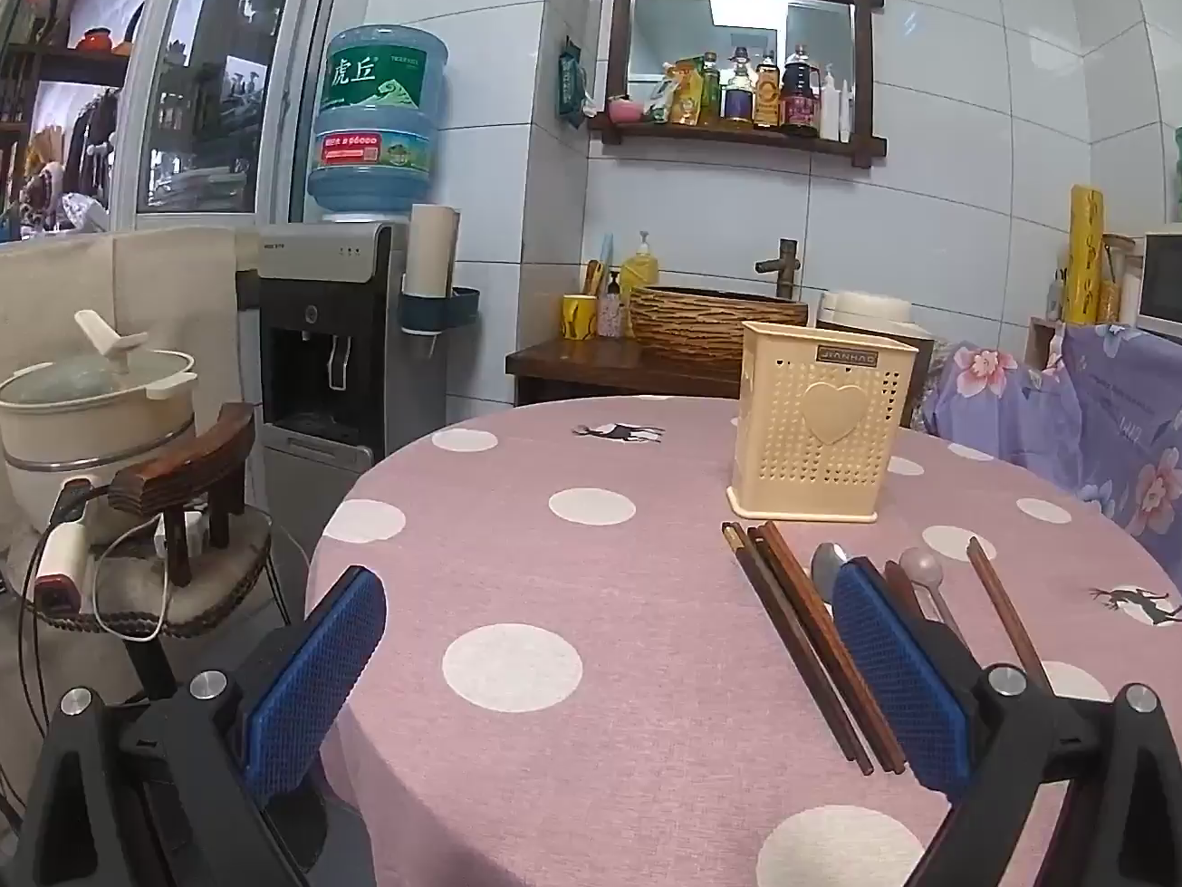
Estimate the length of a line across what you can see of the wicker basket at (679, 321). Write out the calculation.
Real size ≈ 13.4 cm
Edges: (712, 362), (720, 291)
Size in pixels = sqrt((720 - 712)^2 + (362 - 291)^2) = 71 px
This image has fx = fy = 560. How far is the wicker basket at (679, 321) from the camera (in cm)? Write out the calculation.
Depth = focal length * real size / size in pixels = 560 * 13.4 / 71 = 105.7 cm
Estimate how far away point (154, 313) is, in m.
0.717
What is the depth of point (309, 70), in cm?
95.1
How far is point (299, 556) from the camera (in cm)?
106.9
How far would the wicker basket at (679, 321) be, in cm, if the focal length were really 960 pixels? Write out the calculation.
Depth = focal length * real size / size in pixels = 960 * 13.4 / 71 = 181.2 cm
